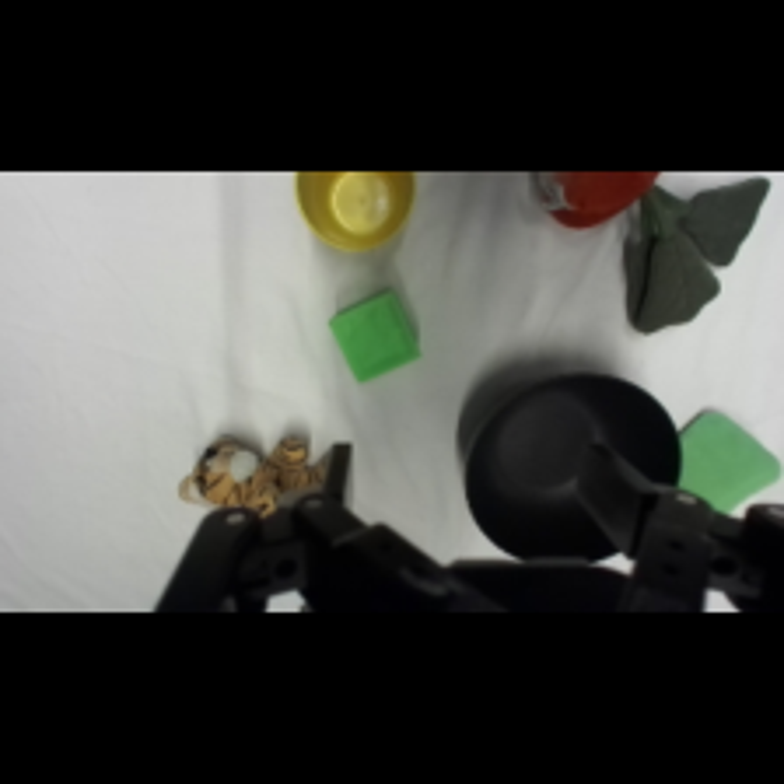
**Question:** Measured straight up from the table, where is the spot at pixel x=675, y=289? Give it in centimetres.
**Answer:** 3.7cm

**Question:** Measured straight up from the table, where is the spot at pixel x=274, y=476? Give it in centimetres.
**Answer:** 3.4cm

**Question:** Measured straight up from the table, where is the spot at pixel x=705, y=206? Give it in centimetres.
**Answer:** 3.5cm

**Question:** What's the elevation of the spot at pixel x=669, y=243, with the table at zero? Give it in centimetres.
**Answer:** 4.3cm

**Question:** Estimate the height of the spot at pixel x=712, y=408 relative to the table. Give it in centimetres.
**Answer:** 0.0cm

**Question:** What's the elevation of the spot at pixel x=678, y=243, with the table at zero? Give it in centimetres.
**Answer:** 4.3cm

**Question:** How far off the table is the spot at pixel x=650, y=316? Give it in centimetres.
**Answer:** 2.7cm

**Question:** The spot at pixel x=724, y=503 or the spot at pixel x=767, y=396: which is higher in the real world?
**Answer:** the spot at pixel x=724, y=503

